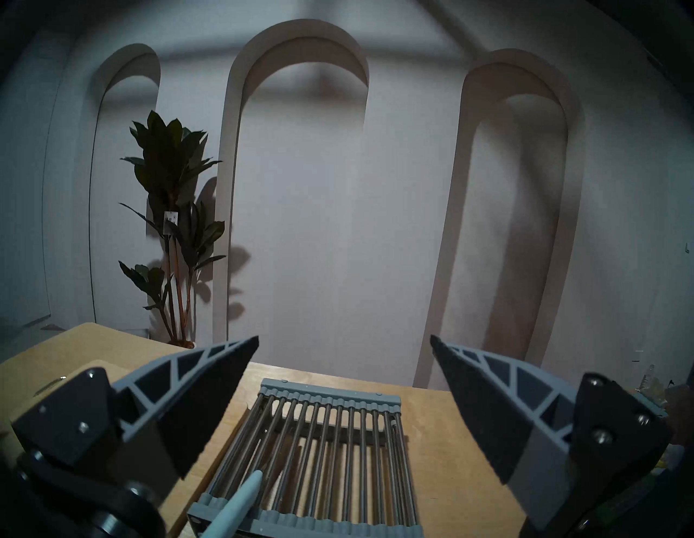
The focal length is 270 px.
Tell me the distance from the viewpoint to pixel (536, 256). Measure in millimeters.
around 1561 mm
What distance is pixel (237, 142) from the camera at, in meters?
around 1.60 m
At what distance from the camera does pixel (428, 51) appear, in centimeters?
around 124 cm
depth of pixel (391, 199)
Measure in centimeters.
around 140 cm
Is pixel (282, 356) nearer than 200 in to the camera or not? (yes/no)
yes
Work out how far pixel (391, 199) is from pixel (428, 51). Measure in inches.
around 33 in
